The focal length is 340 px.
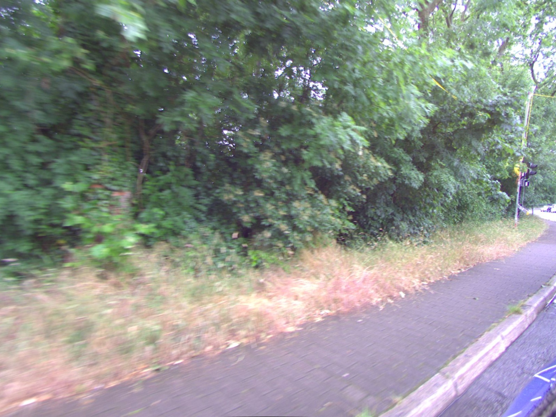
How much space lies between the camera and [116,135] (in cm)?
433

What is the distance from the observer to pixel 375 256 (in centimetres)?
663

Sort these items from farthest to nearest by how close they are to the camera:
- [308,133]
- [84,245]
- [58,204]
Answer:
[308,133]
[84,245]
[58,204]

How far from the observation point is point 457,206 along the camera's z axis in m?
13.1

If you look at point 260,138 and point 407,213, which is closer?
point 260,138

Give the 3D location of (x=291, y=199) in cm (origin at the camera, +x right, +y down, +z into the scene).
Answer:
(24, -16, 596)

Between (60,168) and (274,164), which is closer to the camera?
(60,168)

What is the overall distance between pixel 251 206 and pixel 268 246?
694 mm

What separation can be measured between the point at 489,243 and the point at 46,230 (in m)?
8.96

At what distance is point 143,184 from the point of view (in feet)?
15.2

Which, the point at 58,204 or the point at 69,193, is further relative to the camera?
the point at 69,193

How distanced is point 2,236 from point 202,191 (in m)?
2.54

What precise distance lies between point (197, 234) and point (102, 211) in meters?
1.21

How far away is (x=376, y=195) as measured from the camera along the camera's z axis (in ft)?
28.1

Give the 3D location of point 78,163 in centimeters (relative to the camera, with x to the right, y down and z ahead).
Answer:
(-228, -49, 386)

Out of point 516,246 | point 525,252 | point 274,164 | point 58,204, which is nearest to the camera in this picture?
point 58,204

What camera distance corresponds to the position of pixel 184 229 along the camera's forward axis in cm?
466

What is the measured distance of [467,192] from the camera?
12.1 meters

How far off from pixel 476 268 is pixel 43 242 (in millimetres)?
7762

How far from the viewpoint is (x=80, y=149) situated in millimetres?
4056

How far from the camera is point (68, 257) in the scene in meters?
3.74

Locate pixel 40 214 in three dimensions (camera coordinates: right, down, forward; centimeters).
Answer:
(-254, 6, 361)

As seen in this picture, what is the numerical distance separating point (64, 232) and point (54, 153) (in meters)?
0.92
